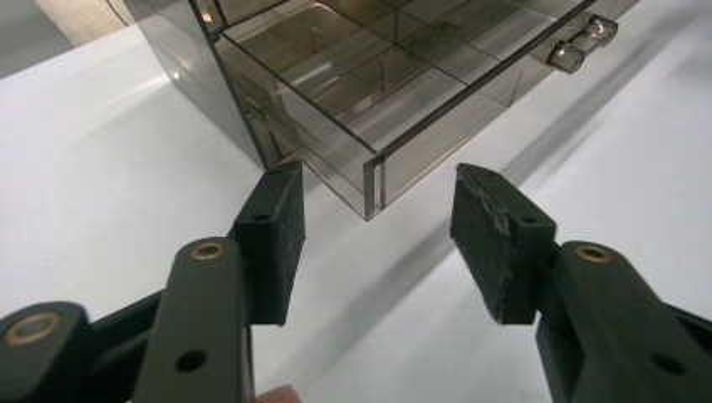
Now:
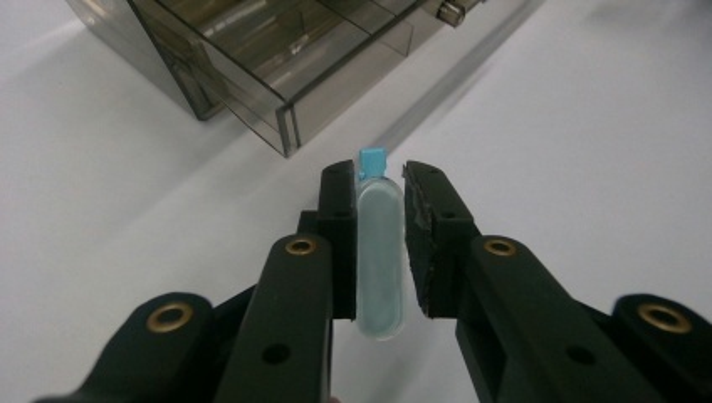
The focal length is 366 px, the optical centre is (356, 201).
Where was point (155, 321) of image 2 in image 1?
on the gripper
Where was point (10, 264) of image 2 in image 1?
hidden
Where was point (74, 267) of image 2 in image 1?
hidden
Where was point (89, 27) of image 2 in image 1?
[174, 81]
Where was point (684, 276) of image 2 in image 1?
out of view
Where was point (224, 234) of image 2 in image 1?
hidden
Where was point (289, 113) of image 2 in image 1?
[379, 167]
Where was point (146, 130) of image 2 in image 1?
[213, 180]
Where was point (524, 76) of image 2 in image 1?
[648, 132]
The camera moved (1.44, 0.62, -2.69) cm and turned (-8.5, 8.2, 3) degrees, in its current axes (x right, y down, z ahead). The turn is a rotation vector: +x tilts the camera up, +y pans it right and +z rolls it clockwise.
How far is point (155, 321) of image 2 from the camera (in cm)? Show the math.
In image 1: it moves with the camera, so can't triangulate
Depth by eye ~ 5.8 cm
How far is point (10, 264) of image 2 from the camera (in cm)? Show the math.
In image 1: hidden, so can't triangulate
Depth by eye ~ 16.3 cm
